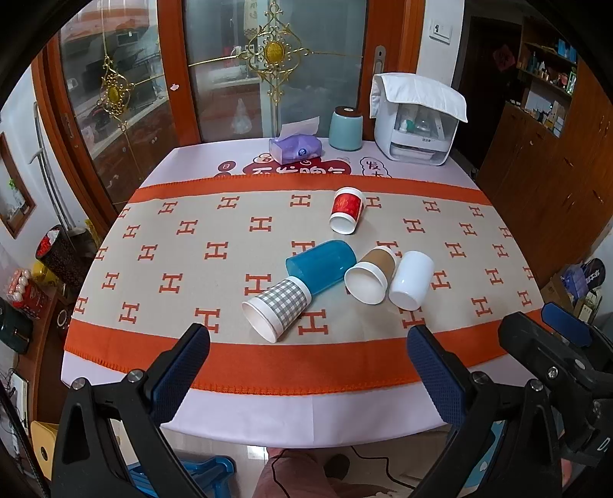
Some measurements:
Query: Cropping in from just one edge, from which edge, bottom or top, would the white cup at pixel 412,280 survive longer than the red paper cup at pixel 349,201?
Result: Top
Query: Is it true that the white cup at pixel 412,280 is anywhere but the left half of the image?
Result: Yes
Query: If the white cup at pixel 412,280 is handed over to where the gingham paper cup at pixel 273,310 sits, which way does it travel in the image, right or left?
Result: Left
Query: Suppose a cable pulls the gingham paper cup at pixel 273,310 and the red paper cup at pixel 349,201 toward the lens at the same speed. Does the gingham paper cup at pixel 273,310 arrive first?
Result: Yes
